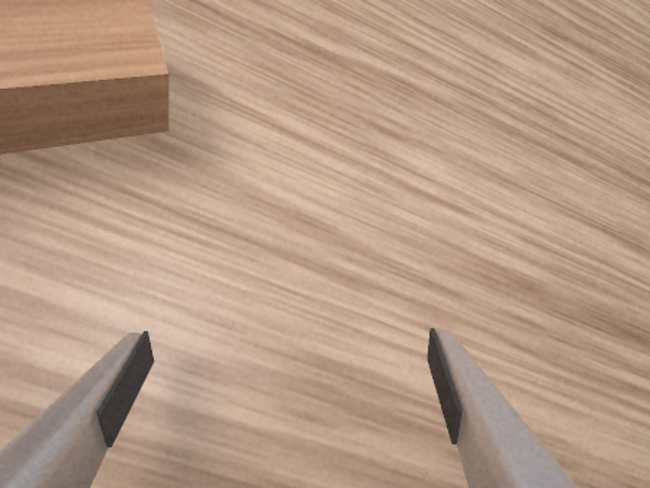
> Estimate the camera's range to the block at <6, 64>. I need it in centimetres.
about 10.7 cm
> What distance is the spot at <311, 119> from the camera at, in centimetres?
about 16.6 cm
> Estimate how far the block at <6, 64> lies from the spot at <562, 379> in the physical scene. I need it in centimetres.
about 19.9 cm
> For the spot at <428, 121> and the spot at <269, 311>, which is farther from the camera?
the spot at <428, 121>
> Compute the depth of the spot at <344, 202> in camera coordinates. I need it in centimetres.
about 16.0 cm
